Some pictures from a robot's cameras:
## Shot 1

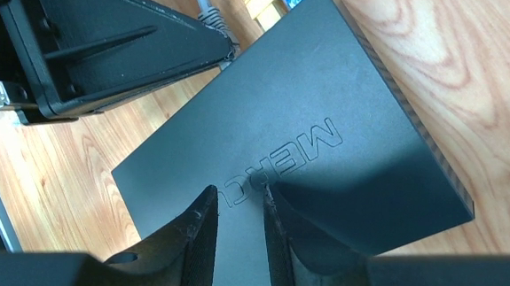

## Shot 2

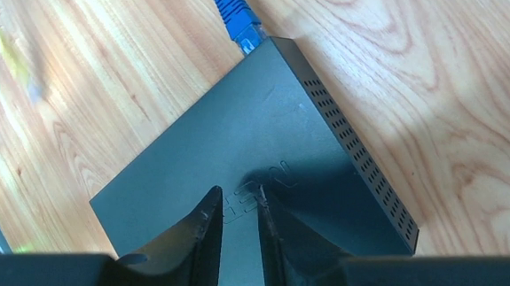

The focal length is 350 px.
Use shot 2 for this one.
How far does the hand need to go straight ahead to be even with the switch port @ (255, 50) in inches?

1.5

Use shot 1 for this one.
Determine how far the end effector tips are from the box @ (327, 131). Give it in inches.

1.8

